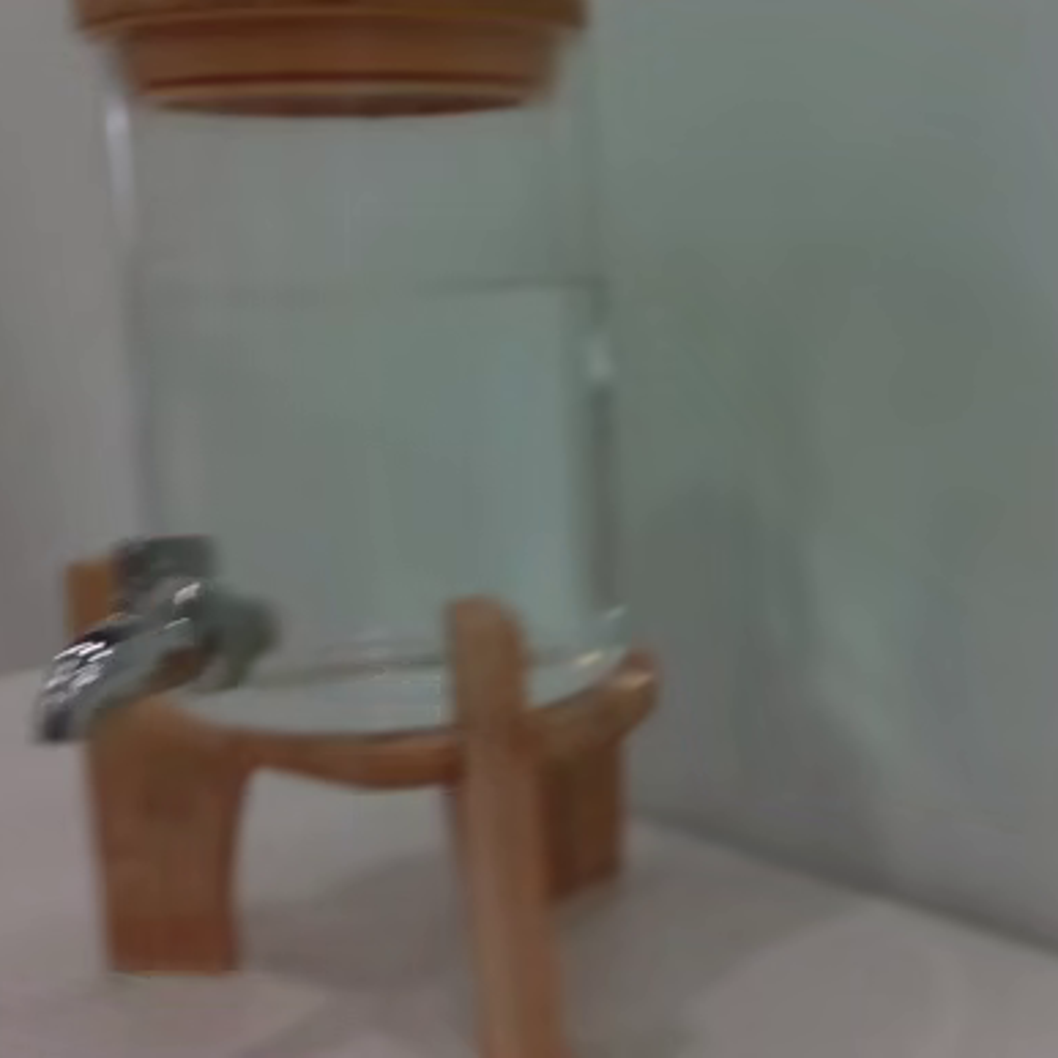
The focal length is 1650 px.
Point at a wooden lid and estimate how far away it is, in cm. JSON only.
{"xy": [233, 31], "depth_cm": 45.0}
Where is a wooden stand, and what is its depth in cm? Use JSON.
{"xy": [526, 772], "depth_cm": 45.7}
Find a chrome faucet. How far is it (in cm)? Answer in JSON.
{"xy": [179, 632], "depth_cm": 47.4}
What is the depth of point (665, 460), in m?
0.662
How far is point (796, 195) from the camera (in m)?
0.600
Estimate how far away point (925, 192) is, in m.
0.562
